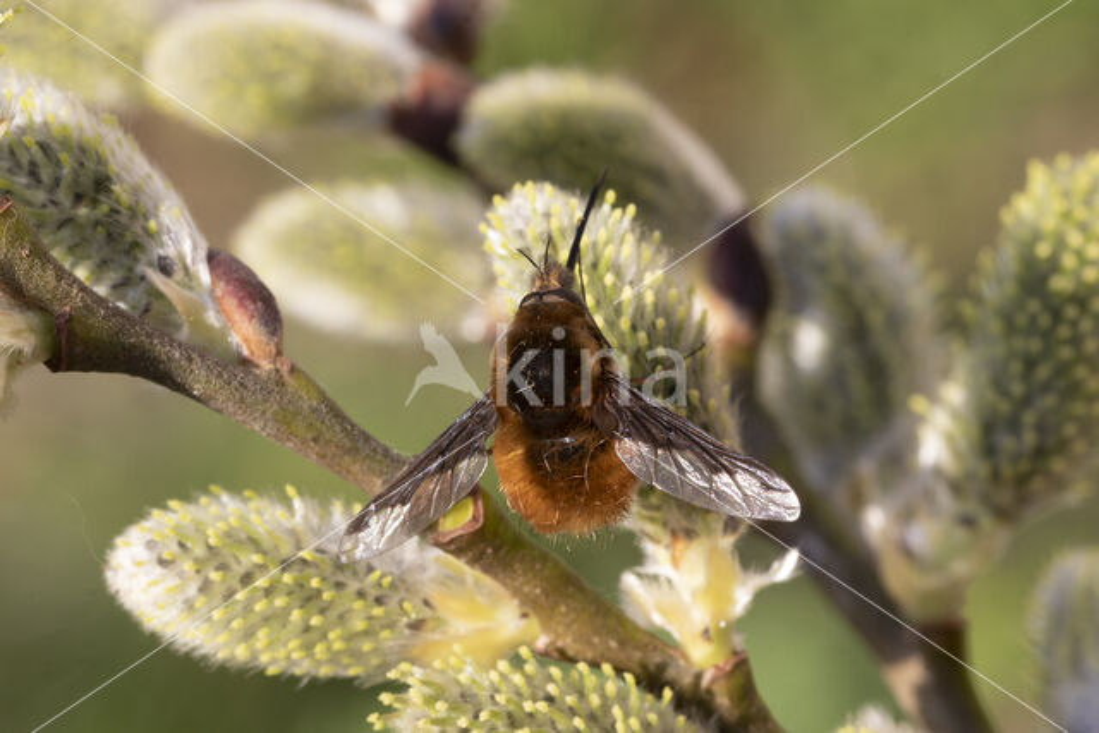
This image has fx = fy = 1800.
(1) how far is it the spot at [818, 546] to the spot at [639, 136]
[1] 32 mm
[2] 59 mm
Solution: 1
(2) How far off is the reddish bud at pixel [739, 284] from whoever took this picture?
[1] 32 mm
[2] 51 mm
[3] 81 mm
[4] 129 mm
Solution: 4
(3) For the log: distance between the spot at [595, 96] and the bee fly at pixel [567, 435]?
[1] 12 mm
[2] 81 mm
[3] 43 mm
[4] 23 mm
Solution: 3
(4) Roughly how far is the fuzzy yellow catkin at pixel [303, 591] from the reddish bud at pixel [739, 284] in the actual scene?
[1] 30 mm
[2] 49 mm
Solution: 2
(5) How far is the bee fly from where the picture was taken?
[1] 92 mm
[2] 50 mm
[3] 169 mm
Solution: 1
(6) is the spot at [122, 74] closer than 66 mm to the camera
[1] No
[2] Yes
Solution: 1
